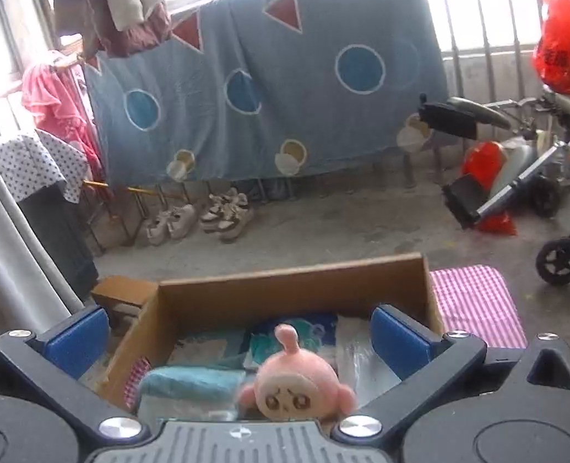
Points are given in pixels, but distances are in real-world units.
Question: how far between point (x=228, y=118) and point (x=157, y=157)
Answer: 1.5 feet.

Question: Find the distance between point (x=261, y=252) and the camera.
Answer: 5.5 feet.

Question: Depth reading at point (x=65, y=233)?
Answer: 5.0 feet.

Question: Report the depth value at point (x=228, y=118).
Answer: 5.8 feet.

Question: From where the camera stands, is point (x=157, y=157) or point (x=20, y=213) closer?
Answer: Point (x=20, y=213).

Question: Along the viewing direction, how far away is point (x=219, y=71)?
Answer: 5.5 feet.

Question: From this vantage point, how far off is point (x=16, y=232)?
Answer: 3.6 feet.

